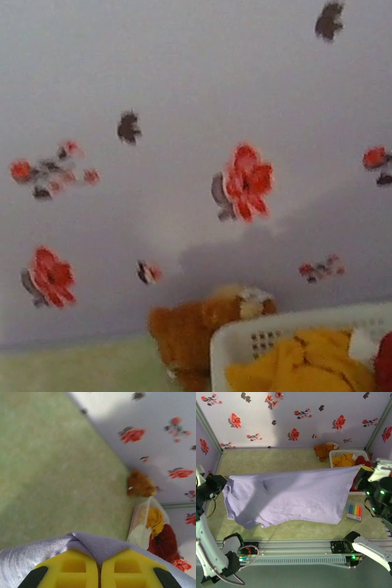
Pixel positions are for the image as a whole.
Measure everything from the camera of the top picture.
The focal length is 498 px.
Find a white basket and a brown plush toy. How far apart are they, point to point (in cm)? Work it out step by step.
White basket: pixel (314, 319), depth ~ 61.1 cm
Brown plush toy: pixel (200, 329), depth ~ 65.8 cm
Difference across the image ~ 13.9 cm
Depth difference = 65.8 - 61.1 = 4.7 cm
Total distance = sqrt(difference across the image**2 + depth difference**2) = sqrt(13.9**2 + 4.7**2) = 14.7 cm
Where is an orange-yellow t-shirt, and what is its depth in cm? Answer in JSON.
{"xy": [308, 386], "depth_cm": 50.0}
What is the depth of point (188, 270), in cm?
77.0
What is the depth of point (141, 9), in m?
0.57
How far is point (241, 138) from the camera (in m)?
0.65
